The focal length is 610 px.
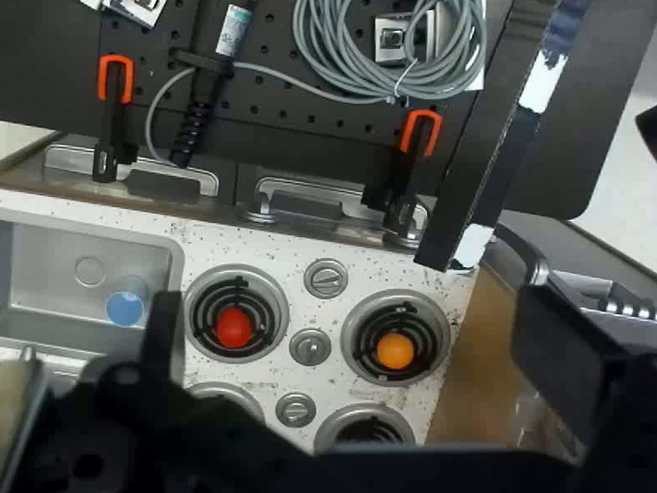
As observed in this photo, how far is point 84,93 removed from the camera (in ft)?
1.74

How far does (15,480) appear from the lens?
83mm

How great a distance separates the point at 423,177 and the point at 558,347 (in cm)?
44.7

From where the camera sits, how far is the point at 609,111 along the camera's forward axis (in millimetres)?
609

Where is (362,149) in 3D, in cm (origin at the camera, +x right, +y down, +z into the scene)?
(3.1, -9.1, 57.7)

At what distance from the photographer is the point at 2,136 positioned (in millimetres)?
1156

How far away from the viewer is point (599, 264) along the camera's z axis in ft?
3.05

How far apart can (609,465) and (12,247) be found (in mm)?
791

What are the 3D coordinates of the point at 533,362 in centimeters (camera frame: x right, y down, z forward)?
(5.0, 2.9, 16.0)

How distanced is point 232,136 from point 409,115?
0.16 meters

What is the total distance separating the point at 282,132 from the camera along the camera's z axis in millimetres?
563

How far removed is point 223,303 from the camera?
2.421 ft

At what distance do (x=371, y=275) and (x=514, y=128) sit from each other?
266mm

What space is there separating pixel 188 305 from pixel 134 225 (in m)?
0.12

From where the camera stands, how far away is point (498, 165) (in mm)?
580

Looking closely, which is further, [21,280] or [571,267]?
[571,267]

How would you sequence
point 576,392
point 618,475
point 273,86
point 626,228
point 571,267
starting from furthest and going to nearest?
point 626,228, point 571,267, point 273,86, point 576,392, point 618,475

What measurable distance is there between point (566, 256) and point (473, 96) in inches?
17.26

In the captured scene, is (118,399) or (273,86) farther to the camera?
(273,86)

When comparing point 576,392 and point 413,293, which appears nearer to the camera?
point 576,392

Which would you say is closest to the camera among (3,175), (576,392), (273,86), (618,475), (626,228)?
(618,475)

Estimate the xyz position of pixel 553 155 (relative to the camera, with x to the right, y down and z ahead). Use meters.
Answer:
(0.212, -0.087, 0.615)

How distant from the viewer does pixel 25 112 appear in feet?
1.74
